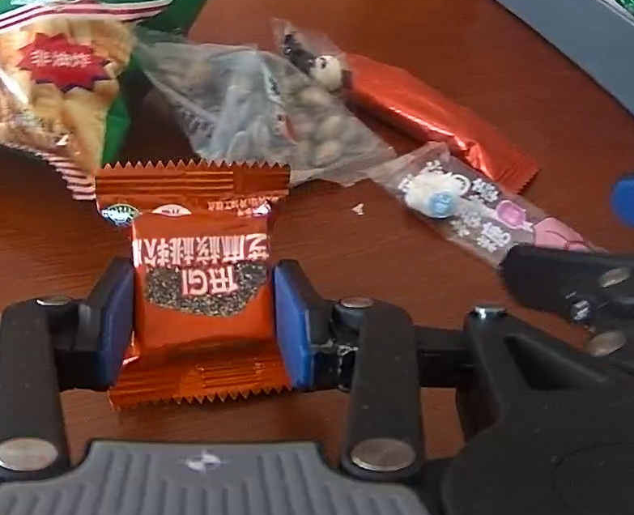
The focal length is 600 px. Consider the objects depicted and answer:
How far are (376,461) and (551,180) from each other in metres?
0.19

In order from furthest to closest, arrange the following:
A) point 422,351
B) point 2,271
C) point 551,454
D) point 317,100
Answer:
1. point 317,100
2. point 2,271
3. point 422,351
4. point 551,454

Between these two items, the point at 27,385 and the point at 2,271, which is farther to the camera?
the point at 2,271

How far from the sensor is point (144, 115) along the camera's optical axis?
0.25 meters

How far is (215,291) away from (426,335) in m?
0.06

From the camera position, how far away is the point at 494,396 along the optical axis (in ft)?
0.27

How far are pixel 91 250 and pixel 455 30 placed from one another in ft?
0.74

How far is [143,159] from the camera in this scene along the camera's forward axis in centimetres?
22.8

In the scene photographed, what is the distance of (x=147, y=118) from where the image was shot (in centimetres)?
24.5

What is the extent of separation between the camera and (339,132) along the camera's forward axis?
0.22m

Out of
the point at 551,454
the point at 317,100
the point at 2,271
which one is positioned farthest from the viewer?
the point at 317,100

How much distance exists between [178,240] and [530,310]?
11.6 cm

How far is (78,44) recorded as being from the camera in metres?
0.18

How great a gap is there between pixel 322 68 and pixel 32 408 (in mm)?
198

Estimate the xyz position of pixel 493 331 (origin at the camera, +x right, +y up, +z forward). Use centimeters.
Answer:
(3.0, -1.3, 9.9)

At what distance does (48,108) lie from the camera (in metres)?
0.18

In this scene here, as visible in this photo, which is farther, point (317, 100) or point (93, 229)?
point (317, 100)

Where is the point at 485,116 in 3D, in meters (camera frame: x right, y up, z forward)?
(0.076, 0.059, 0.257)

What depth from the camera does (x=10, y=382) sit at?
7.6 cm

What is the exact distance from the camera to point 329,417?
0.522 ft

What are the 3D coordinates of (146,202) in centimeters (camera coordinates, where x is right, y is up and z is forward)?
(-4.2, 1.3, 14.6)

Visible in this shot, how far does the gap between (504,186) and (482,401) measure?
5.67 inches

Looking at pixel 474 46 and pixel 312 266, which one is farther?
pixel 474 46
